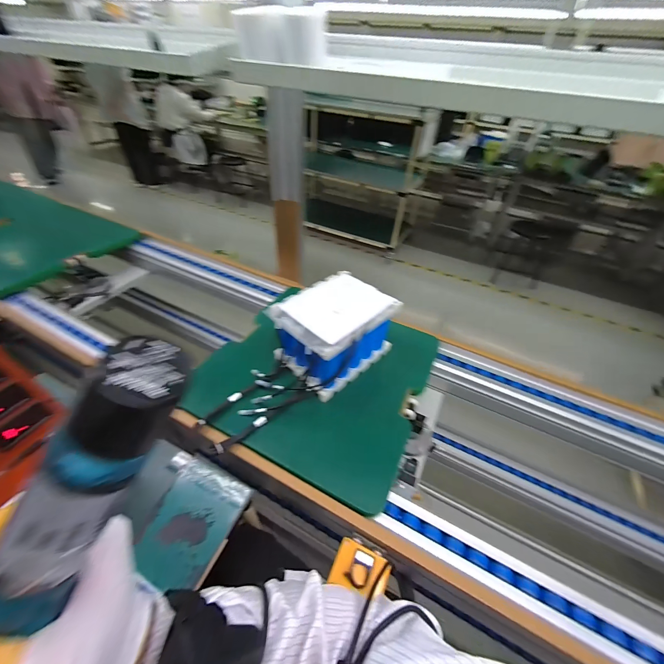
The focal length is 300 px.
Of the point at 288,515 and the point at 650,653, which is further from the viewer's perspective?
the point at 288,515

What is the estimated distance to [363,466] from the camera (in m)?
0.578

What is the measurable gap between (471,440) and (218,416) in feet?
5.693

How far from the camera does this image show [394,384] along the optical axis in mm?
697

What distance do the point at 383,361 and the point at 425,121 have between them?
2200 millimetres

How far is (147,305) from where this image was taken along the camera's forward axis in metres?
1.321

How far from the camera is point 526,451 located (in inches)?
66.10

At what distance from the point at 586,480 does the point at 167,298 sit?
86.64 inches

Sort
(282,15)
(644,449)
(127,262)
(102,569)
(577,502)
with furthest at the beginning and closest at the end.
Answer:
(127,262) > (577,502) > (644,449) > (282,15) > (102,569)

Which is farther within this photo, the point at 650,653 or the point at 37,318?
the point at 37,318

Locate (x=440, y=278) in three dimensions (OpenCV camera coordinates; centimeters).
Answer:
(101.0, -49.8, 273.7)

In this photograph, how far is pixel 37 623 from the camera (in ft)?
0.422

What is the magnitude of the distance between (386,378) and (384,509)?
279 millimetres

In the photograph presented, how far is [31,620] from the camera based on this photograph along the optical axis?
0.414ft

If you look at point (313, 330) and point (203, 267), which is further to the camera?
point (203, 267)

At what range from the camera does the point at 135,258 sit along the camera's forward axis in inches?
47.47

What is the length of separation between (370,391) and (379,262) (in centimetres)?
235.2

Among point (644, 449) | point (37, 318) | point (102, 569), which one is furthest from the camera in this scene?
point (37, 318)

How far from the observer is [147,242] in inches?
46.03

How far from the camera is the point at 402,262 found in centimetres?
276.1

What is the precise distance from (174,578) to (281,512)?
38.0 cm

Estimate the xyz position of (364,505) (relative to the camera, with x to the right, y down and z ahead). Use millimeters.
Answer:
(57, 302, 515)

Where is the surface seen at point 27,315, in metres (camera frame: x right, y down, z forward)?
(-0.861, -0.047, 0.834)
